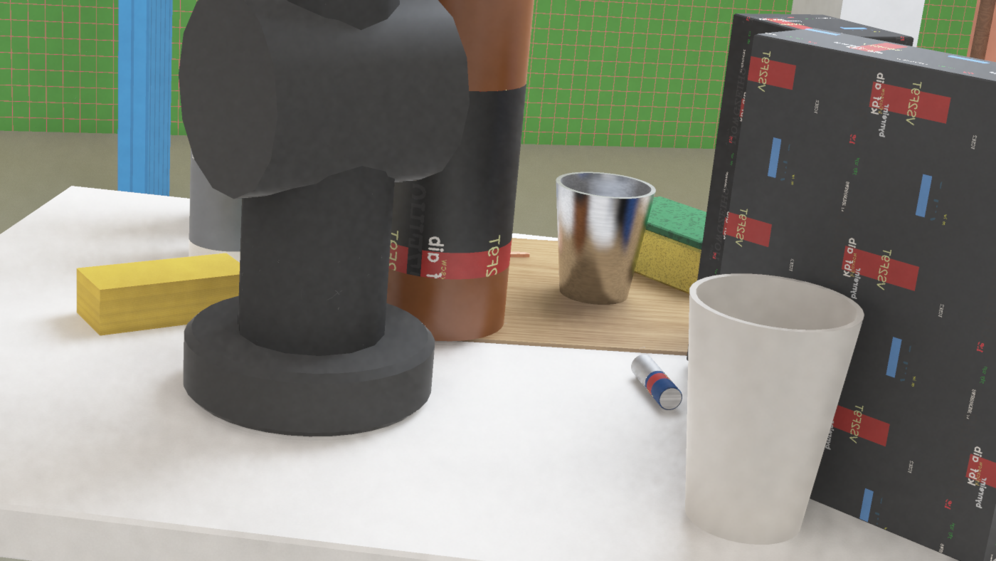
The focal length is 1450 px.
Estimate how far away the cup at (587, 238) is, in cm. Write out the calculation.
True span ≈ 5.6 cm
Edges: (558, 238), (642, 238)
Apparent span = 642 - 558 = 84 px
Depth = focal length × true span / apparent span = 1450 × 5.6 / 84 = 96.7 cm
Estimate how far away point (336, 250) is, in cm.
74.3
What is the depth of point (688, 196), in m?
4.241
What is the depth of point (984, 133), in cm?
63.2
